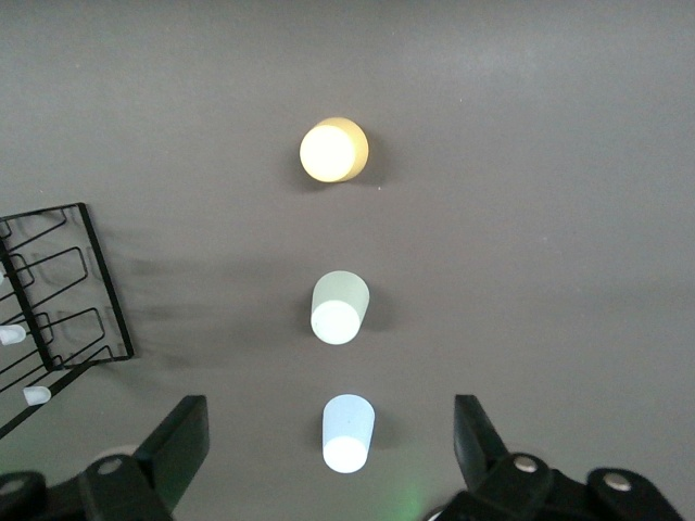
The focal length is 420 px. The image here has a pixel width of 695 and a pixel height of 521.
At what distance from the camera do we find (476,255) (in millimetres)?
547

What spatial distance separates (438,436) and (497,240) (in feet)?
1.023

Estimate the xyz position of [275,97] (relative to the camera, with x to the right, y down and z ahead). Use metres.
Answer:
(-0.090, -0.197, 0.500)

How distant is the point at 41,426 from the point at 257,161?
550 millimetres

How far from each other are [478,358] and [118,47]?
0.606 meters

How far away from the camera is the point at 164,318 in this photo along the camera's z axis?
59.2 cm

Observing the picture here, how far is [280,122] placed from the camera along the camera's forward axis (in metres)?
0.508

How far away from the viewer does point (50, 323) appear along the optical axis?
58.9 centimetres

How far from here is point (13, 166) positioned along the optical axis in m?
0.536

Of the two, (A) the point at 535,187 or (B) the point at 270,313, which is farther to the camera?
(B) the point at 270,313

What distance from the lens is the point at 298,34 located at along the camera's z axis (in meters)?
0.479

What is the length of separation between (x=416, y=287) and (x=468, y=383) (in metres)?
0.168

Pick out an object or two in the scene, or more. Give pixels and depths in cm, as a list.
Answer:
- black cup holder [54, 299]: 58.8 cm

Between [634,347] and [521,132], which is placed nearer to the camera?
[521,132]

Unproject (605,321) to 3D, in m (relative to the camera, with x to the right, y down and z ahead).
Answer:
(0.347, 0.081, 0.567)

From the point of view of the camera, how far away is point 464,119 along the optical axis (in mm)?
499

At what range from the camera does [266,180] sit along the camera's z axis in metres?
0.530
